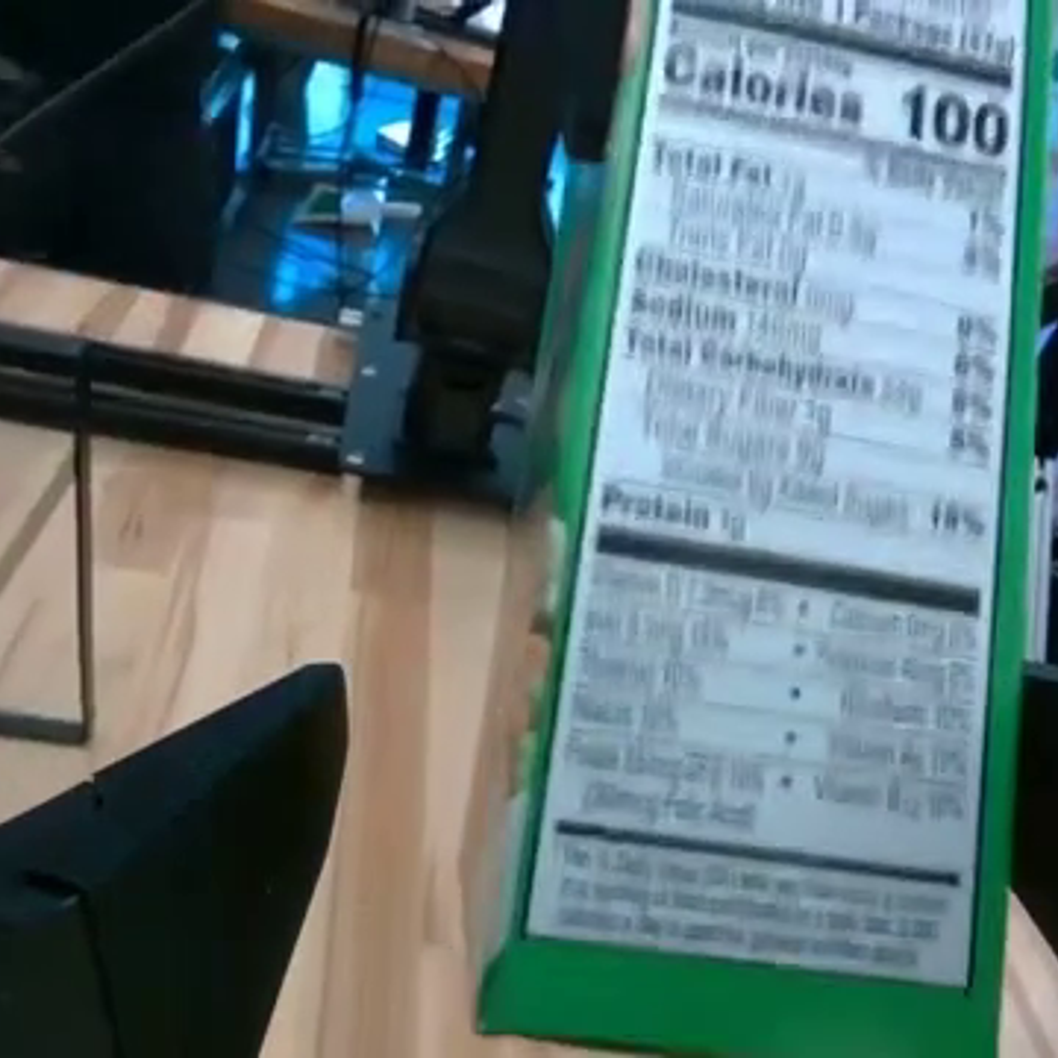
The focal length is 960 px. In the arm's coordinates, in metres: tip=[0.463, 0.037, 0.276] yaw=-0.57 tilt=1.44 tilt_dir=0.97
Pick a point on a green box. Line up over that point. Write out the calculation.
Green box: at (739, 841)
Where the gripper would land: (637, 704)
Offset right in the image ≈ 0.002 m
Offset up in the image ≈ -0.032 m
Image right, in the arm's axes = (cos(yaw), sin(yaw)) = (cos(-0.57), sin(-0.57)) = (0.842, -0.540)
Image up, in the arm's axes = (-sin(yaw), cos(yaw)) = (0.540, 0.842)
Move = offset right × image right + offset up × image up = 0.002 × (0.842, -0.540) + (-0.032) × (0.540, 0.842) = (-0.016, -0.028) m
New position = tip + move = (0.463, 0.037) + (-0.016, -0.028) = (0.447, 0.009) m
Length of the move = √((-0.016)² + (-0.028)²) = 0.032 m
Lined up before the move (within 0.02 m)? 0.032 ≥ 0.02, so no
